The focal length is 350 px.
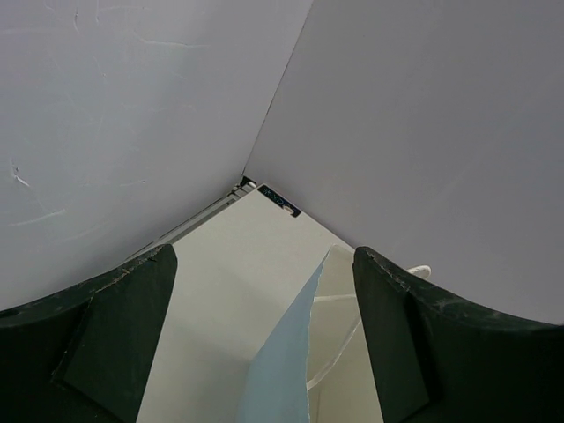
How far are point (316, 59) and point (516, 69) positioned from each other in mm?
314

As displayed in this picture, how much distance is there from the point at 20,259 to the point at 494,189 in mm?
698

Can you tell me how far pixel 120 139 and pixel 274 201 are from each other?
0.43 m

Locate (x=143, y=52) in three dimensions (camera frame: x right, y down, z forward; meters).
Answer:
(-0.132, -0.162, 0.343)

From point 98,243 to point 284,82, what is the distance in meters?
0.44

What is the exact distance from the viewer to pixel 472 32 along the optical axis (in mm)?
507

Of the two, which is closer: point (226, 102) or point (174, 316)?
point (174, 316)

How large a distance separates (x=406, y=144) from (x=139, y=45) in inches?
18.62

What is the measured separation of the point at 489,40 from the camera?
0.50m

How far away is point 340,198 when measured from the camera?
739 millimetres

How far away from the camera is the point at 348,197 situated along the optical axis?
729 millimetres

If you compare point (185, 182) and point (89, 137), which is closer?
point (89, 137)

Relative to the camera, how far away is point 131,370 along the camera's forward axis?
10.5 cm

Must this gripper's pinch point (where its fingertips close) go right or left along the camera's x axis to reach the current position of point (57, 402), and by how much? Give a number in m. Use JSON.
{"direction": "left", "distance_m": 0.041}

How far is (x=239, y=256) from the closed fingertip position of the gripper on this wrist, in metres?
0.49

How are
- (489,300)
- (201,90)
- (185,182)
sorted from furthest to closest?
(489,300) → (185,182) → (201,90)

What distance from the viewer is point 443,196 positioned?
2.092 feet

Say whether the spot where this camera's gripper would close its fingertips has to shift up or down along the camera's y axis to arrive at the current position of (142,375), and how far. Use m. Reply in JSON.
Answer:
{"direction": "down", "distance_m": 0.037}

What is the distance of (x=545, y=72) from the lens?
492mm

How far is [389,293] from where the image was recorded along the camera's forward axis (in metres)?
0.10

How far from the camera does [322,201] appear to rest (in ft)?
2.50

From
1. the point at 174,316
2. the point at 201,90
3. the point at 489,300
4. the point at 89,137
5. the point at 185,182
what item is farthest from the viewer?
the point at 489,300

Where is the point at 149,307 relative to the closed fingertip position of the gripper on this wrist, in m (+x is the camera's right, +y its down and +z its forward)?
(-0.038, 0.015, -0.030)

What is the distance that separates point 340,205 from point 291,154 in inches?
6.02

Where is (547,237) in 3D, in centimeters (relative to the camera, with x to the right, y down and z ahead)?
(46.7, 3.9, 58.6)

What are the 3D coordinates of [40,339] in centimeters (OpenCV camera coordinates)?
(-4.5, 2.4, 6.5)

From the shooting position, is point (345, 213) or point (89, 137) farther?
point (345, 213)
